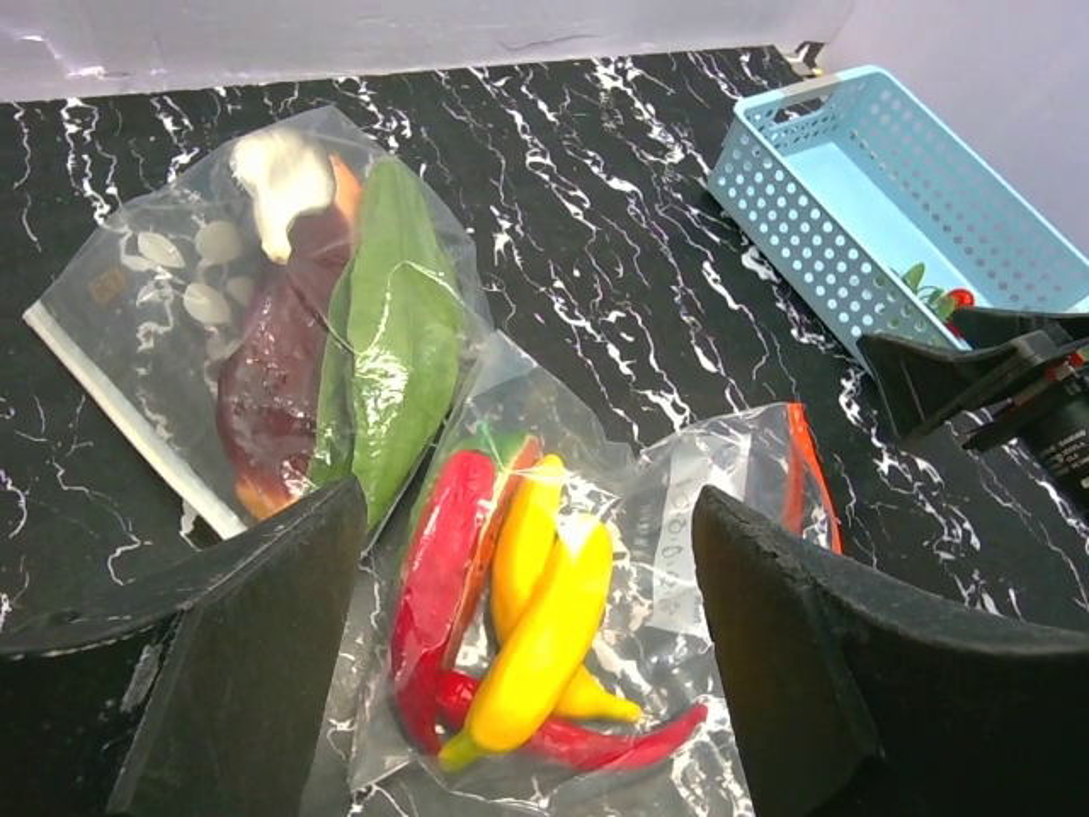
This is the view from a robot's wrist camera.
the yellow banana located at 547,647_width: 33 mm
lens-to-basket located at 844,179 distance: 669 mm
d(the basket located at 844,179, the yellow banana located at 547,647): 588 mm
the yellow banana located at 547,647 distance from lens: 307 mm
the yellow banana located at 547,647 end-to-end length: 120 mm
